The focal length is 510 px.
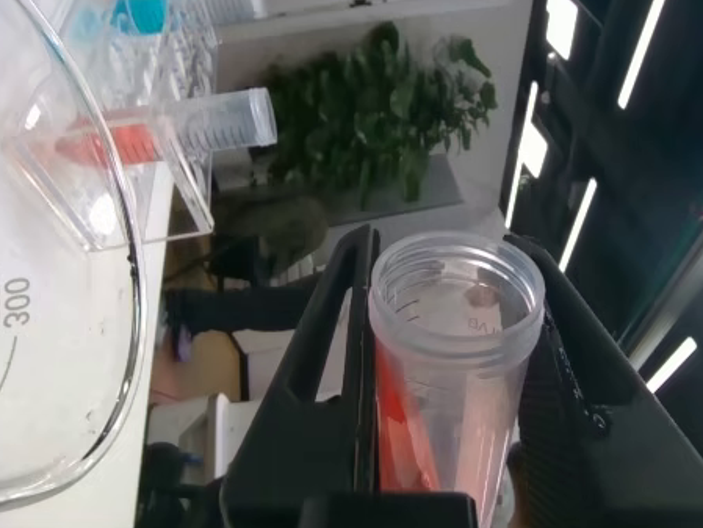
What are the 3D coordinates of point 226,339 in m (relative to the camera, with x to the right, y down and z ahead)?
(-0.776, 0.474, 3.270)

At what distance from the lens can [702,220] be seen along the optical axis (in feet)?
10.957

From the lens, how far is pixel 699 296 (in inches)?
151.50

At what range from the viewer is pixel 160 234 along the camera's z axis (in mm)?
437

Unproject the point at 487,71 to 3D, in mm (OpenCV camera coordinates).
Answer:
(846, -1190, 3089)

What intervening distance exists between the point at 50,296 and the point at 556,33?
521.2cm

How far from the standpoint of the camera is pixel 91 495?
0.263m

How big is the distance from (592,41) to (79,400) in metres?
5.029

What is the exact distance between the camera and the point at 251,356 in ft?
11.940

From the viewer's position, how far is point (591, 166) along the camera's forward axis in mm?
4587

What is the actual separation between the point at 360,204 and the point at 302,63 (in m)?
0.922

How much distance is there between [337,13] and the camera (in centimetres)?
279.7

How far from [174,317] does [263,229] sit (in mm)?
589

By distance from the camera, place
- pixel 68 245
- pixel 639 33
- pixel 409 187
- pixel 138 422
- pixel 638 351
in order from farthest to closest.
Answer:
pixel 638 351 → pixel 639 33 → pixel 409 187 → pixel 138 422 → pixel 68 245

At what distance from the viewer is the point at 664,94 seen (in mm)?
3647

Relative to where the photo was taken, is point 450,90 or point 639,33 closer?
point 450,90

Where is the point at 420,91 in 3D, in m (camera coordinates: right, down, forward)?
(0.425, -1.048, 3.087)

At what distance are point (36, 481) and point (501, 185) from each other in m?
4.110

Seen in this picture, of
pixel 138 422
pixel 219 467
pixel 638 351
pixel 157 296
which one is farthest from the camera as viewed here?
pixel 638 351

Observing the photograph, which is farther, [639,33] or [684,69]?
[639,33]

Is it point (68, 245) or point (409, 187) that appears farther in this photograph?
point (409, 187)

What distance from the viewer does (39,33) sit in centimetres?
29.5

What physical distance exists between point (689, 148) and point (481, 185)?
1541 millimetres
